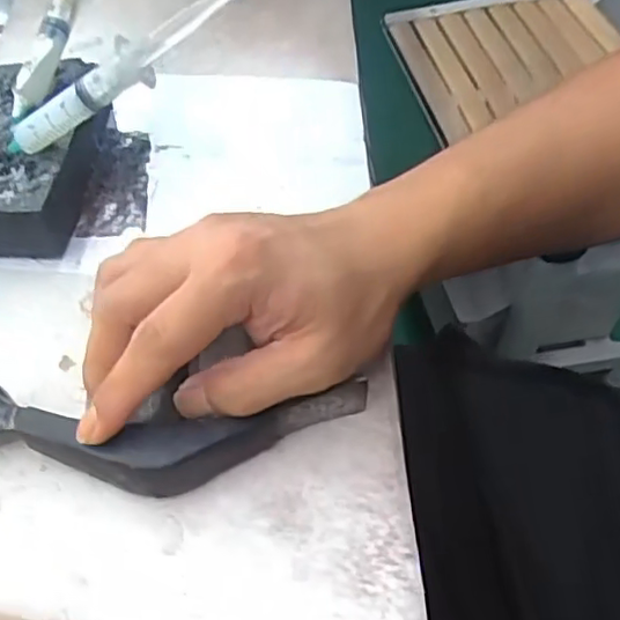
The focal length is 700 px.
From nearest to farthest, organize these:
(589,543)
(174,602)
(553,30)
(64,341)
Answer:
(174,602) → (64,341) → (589,543) → (553,30)

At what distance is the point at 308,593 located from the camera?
26.2cm

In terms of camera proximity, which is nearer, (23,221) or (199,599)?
(199,599)

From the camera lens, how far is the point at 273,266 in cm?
26.7

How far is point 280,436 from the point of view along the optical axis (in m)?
0.303

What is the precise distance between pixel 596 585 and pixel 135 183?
37.0 cm

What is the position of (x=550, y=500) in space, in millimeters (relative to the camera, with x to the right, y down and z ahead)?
(155, 125, 470)

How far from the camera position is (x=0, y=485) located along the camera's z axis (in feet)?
0.937

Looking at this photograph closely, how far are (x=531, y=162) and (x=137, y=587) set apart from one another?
247mm

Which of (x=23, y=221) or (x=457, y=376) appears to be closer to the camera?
(x=23, y=221)

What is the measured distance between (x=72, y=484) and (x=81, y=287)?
4.48 inches

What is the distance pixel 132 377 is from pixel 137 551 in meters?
0.072

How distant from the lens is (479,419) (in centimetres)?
49.0

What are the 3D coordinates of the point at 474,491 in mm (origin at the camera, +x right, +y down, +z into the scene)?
(111, 124, 486)

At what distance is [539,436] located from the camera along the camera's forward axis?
47.9 cm

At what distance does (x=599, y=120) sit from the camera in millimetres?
339

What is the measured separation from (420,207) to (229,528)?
15.8 centimetres

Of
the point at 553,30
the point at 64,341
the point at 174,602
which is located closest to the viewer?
the point at 174,602

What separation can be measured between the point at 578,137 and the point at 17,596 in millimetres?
308

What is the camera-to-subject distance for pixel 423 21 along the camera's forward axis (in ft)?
3.373

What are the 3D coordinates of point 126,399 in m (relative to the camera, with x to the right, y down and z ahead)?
(-0.071, 0.035, 0.263)

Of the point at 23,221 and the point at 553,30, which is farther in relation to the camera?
the point at 553,30

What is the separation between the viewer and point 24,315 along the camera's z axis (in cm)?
34.3
